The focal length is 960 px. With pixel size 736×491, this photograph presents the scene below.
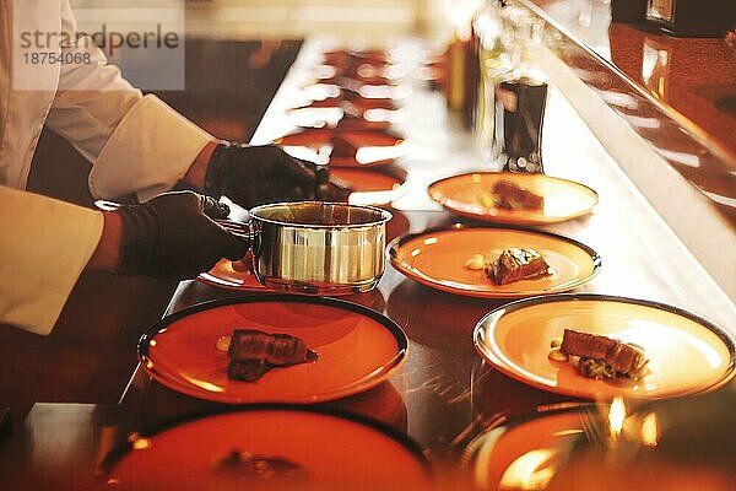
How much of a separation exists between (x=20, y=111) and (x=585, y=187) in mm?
1078

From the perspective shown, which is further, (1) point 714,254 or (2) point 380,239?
(1) point 714,254

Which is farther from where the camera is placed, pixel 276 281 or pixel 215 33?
pixel 215 33

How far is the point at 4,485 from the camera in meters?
0.84

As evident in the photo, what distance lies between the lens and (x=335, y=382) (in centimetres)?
101

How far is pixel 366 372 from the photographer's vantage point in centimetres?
103

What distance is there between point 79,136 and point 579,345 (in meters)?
1.38

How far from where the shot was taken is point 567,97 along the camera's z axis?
2252mm

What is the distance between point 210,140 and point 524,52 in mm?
860

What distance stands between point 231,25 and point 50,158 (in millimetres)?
3370

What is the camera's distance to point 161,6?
5.56 meters

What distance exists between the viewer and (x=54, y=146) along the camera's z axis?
12.2 ft

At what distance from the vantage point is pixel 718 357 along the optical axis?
1.06 meters

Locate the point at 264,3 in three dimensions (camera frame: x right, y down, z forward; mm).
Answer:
(-771, -1802, 7152)

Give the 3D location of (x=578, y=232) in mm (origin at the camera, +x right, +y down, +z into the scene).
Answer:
(359, -22, 1643)

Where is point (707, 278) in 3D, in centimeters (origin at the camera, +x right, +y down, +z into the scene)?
(50, 5, 142)

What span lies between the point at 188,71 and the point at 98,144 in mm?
4832

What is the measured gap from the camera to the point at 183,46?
22.2 ft

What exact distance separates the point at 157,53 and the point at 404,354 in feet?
15.8

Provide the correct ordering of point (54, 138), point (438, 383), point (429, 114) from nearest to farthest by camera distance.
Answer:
point (438, 383)
point (429, 114)
point (54, 138)

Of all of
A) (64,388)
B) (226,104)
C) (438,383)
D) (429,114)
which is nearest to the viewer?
(438,383)

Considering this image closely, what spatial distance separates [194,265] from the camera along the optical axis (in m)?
1.21

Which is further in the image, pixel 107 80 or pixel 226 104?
pixel 226 104
